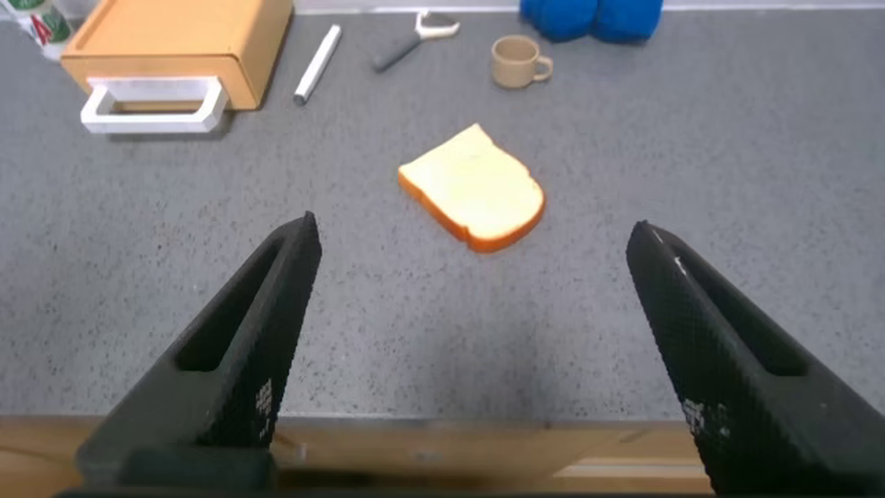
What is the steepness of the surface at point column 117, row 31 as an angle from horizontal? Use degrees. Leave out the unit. 2
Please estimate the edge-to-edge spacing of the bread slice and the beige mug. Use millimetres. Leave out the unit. 96
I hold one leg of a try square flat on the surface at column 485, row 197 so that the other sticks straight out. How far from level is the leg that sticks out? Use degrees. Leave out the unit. 89
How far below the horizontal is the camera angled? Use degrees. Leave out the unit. 58
